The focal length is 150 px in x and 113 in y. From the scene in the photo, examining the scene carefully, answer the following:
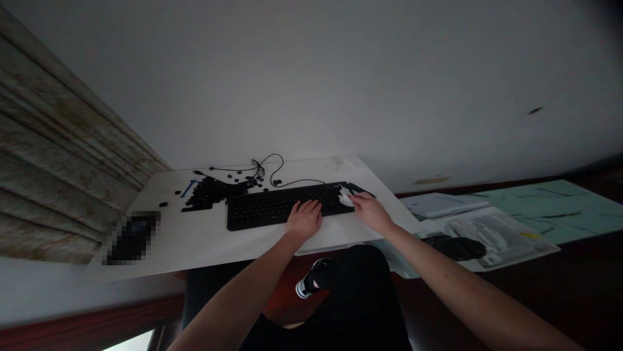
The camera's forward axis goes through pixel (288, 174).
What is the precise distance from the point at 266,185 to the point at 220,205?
0.177 m

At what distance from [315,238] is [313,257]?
2.668 ft

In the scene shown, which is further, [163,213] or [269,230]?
[163,213]

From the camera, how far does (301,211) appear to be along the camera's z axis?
43.1cm

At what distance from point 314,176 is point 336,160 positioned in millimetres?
154

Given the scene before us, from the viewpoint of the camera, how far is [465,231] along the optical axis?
58.7 cm

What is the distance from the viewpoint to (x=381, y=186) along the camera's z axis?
22.05 inches

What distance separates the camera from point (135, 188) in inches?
20.26

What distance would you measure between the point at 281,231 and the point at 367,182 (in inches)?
15.18

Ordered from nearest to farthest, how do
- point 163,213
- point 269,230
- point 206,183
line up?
point 269,230 < point 163,213 < point 206,183

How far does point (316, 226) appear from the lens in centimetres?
40.6

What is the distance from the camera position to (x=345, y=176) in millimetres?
585

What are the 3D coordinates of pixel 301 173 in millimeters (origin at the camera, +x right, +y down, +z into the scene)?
(53, -6, 599)

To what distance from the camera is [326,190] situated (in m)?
0.529

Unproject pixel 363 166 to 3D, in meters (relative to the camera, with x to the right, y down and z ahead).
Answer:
(0.312, -0.045, 0.626)

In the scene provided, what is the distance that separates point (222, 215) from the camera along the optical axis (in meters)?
0.463

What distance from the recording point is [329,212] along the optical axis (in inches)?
18.92

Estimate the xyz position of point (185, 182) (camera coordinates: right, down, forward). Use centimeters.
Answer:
(-38.1, 3.8, 56.7)

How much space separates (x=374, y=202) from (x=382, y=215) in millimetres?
45

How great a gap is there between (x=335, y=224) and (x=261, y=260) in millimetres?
240

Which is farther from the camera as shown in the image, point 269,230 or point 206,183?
point 206,183

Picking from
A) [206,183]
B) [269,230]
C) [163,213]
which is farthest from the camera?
[206,183]
